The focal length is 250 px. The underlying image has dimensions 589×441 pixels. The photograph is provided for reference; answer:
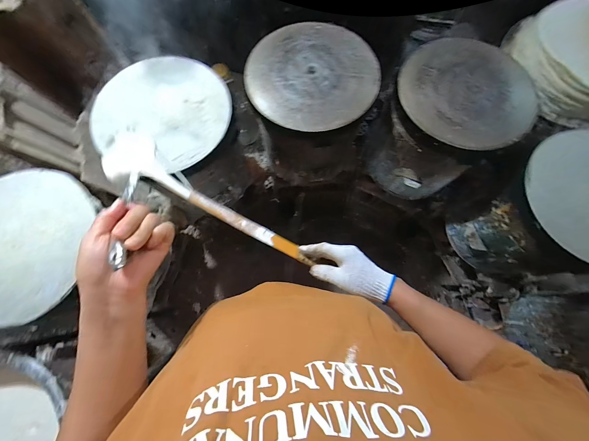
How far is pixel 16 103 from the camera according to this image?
2.774 ft

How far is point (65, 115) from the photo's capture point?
99.0 cm

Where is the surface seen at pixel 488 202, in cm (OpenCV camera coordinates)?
(54.8, -5.2, 71.3)

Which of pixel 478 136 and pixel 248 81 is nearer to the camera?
pixel 478 136

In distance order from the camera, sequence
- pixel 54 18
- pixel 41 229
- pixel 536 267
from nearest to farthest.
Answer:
pixel 41 229, pixel 536 267, pixel 54 18

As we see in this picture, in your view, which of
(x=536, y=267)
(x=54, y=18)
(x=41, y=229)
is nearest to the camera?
(x=41, y=229)

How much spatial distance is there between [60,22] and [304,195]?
1.07 metres

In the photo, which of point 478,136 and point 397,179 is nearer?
point 478,136

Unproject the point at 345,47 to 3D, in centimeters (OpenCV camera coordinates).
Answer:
(12.9, -44.5, 64.6)

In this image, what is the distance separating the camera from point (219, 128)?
639 mm

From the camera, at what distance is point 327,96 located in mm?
637

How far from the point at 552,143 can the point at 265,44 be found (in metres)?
0.80

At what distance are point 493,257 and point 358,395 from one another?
2.468 ft

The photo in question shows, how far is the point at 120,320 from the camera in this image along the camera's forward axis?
0.882 feet

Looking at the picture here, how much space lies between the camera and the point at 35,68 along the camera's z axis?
2.902 feet

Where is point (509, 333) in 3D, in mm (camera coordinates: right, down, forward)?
(661, 346, 773)

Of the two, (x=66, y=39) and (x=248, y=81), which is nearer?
(x=248, y=81)

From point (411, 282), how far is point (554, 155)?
2.560 ft

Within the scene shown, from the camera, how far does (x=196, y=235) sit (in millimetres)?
1267

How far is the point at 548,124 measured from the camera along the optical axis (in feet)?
2.04

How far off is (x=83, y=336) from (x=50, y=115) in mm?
1112

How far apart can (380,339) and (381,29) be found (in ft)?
4.32

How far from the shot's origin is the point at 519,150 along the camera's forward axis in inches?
24.54
